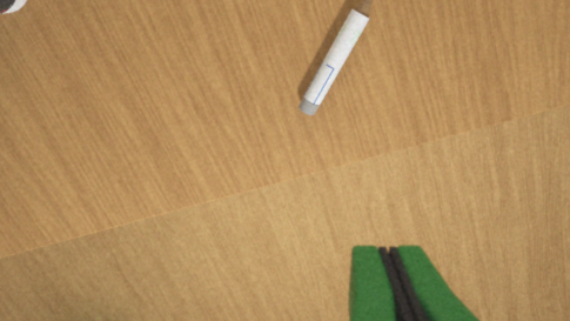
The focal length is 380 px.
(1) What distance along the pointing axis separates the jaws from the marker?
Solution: 10.2 inches
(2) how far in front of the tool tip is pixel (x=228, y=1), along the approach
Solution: 11.0 inches
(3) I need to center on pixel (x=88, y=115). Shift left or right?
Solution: left
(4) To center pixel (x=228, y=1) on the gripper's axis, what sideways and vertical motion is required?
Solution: 3.0 inches to the left, 2.2 inches up
